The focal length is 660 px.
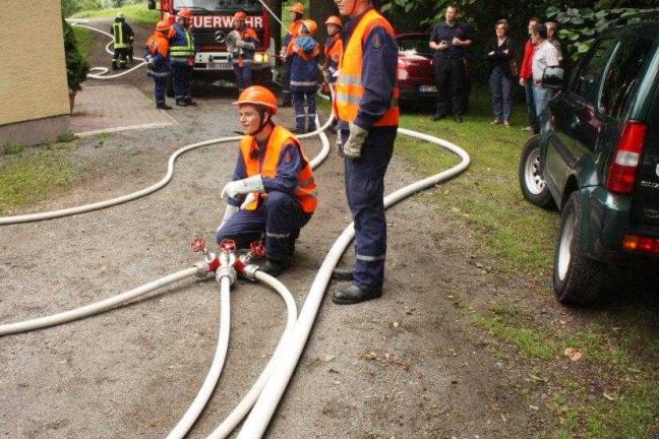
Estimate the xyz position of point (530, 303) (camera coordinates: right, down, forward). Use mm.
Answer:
(1334, 557, 4432)

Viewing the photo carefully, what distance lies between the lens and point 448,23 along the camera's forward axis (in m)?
10.5

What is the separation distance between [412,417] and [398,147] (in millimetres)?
6157

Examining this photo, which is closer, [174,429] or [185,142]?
[174,429]

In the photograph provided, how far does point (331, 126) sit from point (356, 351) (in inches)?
253

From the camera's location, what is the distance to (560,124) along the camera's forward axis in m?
5.40

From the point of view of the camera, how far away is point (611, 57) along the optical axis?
4516mm

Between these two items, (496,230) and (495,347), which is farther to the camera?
(496,230)

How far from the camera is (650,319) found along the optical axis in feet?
13.7

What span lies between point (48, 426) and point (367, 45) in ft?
8.66

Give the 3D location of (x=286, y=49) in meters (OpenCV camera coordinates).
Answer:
(-0.69, -2.71, 10.44)

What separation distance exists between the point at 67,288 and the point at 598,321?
11.6 ft

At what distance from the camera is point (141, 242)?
5417 mm

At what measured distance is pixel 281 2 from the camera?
17387 mm

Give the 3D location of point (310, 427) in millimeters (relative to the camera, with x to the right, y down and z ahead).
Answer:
(-88, 966, 3068)

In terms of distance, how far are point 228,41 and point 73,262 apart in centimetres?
773

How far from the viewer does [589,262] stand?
4003 mm

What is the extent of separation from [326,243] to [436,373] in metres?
2.13

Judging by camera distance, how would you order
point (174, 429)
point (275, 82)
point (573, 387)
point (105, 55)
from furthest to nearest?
point (105, 55) → point (275, 82) → point (573, 387) → point (174, 429)

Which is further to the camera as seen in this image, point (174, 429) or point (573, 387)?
point (573, 387)

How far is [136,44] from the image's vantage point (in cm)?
2647

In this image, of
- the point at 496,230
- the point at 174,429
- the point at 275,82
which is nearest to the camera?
the point at 174,429

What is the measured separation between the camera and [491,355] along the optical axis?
374cm
